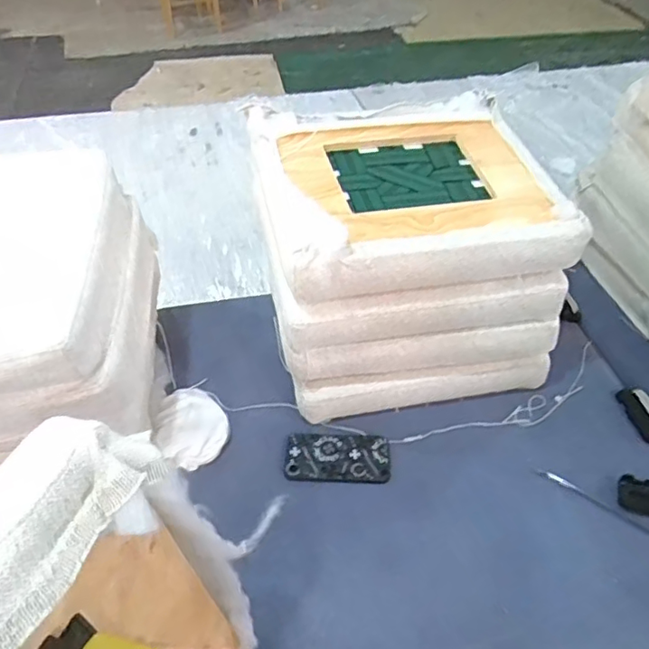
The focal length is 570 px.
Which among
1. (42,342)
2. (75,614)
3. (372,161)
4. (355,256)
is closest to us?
(75,614)

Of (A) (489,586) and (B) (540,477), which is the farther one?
(B) (540,477)

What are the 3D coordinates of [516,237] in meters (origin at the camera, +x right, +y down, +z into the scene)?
(0.269, -0.122, 0.801)

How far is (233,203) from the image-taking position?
67.93 inches

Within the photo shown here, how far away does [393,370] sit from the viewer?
92.2cm

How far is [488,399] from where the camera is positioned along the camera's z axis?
3.309 feet

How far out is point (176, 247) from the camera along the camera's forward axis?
5.173 ft

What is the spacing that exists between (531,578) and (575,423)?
28.4cm

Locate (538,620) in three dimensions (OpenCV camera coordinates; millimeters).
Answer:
(281, 388, 749)

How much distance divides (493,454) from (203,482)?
0.467m

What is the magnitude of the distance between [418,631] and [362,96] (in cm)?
223.0

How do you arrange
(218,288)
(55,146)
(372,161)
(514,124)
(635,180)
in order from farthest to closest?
(514,124)
(55,146)
(218,288)
(635,180)
(372,161)

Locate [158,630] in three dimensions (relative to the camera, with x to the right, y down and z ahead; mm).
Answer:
(-157, 289, 540)

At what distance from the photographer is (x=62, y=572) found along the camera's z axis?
40.7cm

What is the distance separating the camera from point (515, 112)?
7.932ft

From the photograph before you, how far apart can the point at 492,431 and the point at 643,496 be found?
0.237 metres

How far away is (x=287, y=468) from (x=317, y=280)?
321 mm

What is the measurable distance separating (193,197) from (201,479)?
1.098m

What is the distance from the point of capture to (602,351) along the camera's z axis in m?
1.120

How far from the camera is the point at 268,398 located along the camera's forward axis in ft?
3.280

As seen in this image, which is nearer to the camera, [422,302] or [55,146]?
[422,302]

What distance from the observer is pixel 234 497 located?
0.882 metres

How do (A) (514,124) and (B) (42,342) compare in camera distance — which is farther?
(A) (514,124)
